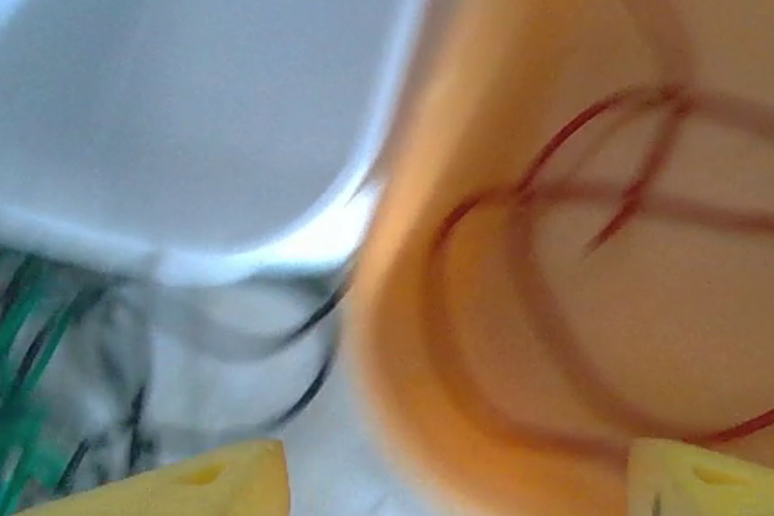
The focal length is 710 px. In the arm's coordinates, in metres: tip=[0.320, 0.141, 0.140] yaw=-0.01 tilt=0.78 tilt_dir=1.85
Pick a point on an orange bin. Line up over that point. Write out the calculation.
Orange bin: at (706, 169)
Going straight down, the gripper lands at: (568, 444)
Offset right in the image ≈ 0.046 m
Offset up in the image ≈ 0.081 m
Image right, in the arm's axes = (cos(yaw), sin(yaw)) = (cos(-0.01), sin(-0.01)) = (1.000, -0.010)
Image up, in the arm's axes = (-sin(yaw), cos(yaw)) = (0.010, 1.000)
Move = offset right × image right + offset up × image up = 0.046 × (1.000, -0.010) + 0.081 × (0.010, 1.000) = (0.047, 0.081) m
Target = tip + move = (0.320, 0.141) + (0.047, 0.081) = (0.367, 0.222) m
Distance to move = √(0.047² + 0.081²) = 0.094 m
Already lined up (within 0.02 m)? 0.094 ≥ 0.02, so no
